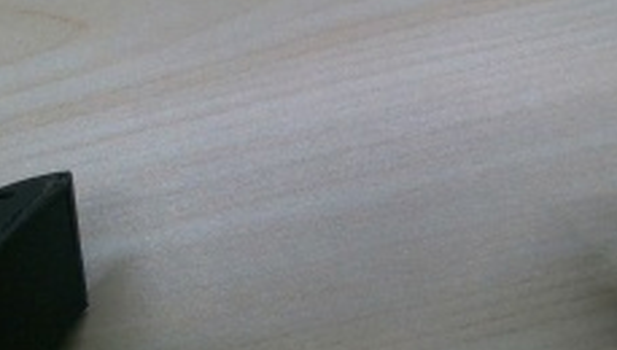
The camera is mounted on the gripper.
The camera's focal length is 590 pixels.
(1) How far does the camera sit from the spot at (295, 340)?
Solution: It's 9.8 centimetres away.
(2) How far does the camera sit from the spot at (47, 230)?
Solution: It's 7.9 centimetres away.
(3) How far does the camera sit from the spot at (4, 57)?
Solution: It's 12.2 centimetres away.
